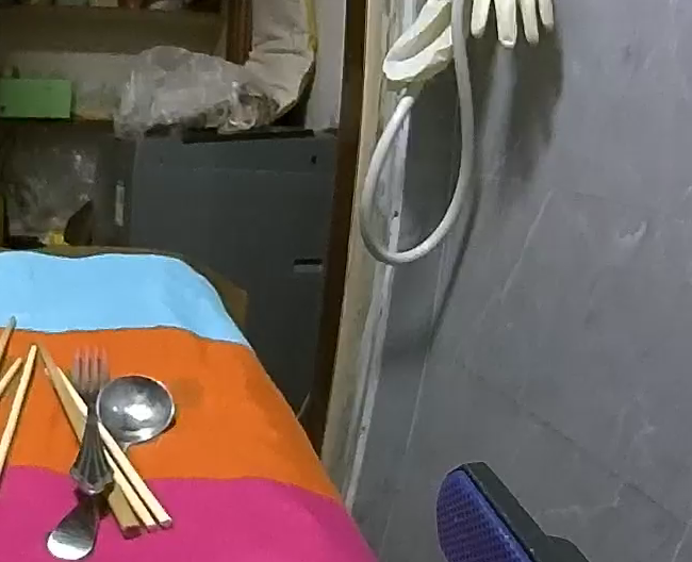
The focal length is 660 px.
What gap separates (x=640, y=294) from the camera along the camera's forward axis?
698 mm

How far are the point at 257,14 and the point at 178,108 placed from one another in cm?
66.9

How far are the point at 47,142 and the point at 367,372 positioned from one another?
140.9 centimetres

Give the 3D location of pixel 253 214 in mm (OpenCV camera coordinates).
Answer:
(-191, -139, 1354)

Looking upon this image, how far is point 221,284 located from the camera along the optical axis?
0.71 metres

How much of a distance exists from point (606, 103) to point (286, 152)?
773 mm

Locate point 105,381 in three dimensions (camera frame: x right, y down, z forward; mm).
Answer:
(-148, 64, 387)

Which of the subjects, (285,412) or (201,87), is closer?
(285,412)

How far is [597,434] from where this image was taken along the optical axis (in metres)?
0.75

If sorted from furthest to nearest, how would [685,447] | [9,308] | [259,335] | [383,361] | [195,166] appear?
[259,335] → [195,166] → [383,361] → [685,447] → [9,308]

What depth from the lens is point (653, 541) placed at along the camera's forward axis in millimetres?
639

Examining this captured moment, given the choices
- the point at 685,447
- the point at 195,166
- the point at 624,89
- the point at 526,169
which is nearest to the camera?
the point at 685,447

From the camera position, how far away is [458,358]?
104.1 cm

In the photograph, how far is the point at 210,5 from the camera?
206.8 cm

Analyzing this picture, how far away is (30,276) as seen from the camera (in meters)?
0.53

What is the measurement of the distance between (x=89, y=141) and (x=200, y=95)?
0.79 metres

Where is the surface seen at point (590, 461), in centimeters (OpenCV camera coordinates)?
(31.4, 21.5, 75.3)

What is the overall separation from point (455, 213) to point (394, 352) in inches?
10.62

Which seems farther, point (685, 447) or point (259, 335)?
point (259, 335)

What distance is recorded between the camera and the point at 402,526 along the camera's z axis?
1.16m

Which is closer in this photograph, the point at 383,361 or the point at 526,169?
the point at 526,169

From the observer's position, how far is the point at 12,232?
75.37 inches

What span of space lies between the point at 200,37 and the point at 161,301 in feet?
5.95
